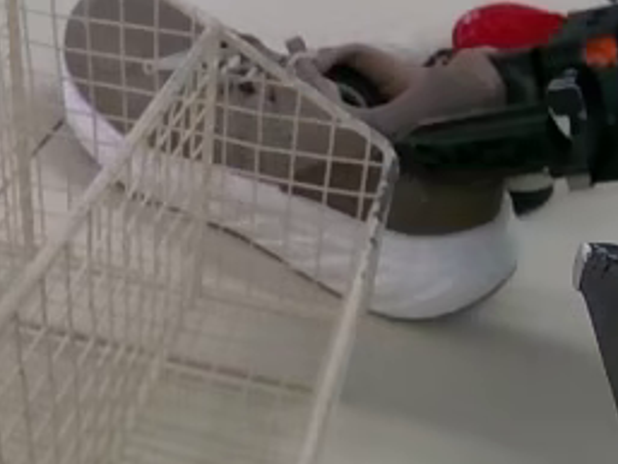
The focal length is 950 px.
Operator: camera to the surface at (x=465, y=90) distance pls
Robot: Somewhere near 38.1 cm.
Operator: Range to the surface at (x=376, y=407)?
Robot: The surface at (x=376, y=407) sits about 37.3 cm away.
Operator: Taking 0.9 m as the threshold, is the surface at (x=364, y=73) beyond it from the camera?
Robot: Nope
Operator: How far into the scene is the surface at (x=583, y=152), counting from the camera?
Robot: I'd say 34.9 cm.
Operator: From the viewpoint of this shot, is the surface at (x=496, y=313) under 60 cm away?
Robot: Yep
